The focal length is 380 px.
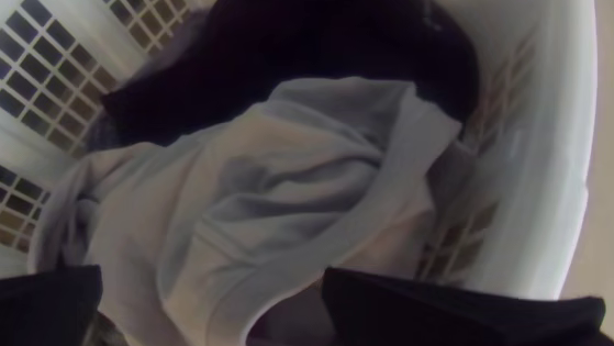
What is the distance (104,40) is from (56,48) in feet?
0.199

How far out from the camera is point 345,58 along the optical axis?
0.297m

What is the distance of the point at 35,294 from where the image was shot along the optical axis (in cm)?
6.0

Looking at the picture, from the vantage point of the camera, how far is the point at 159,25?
405 mm

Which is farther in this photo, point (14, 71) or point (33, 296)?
point (14, 71)

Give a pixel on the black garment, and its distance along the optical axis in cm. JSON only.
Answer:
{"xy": [336, 19], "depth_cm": 29.9}

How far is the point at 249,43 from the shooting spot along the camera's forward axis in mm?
313

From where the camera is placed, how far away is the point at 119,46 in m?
0.369

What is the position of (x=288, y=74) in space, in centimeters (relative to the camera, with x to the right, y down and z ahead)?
(-1.3, -8.1, 30.6)

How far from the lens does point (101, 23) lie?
33.3 centimetres

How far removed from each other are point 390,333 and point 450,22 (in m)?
0.299

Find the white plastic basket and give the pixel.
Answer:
(561, 42)

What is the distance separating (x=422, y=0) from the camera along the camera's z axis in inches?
11.75

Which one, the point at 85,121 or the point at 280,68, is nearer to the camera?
the point at 280,68

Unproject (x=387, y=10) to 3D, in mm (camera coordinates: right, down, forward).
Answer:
(71, -130, 288)

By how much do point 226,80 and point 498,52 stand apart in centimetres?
24.0

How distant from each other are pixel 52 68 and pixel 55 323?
332 millimetres

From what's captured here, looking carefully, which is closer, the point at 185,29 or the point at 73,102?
the point at 73,102

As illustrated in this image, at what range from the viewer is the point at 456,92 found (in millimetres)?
283
